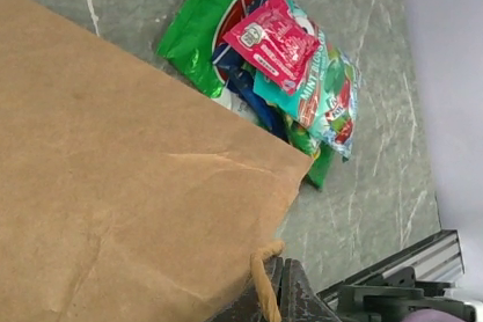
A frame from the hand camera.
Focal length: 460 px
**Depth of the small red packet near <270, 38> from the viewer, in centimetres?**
It's 47.4 centimetres away.

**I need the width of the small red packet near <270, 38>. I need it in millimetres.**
83 millimetres

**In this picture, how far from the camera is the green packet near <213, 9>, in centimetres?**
Around 49.4 centimetres.

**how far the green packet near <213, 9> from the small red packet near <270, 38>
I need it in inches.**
About 3.1 inches apart.

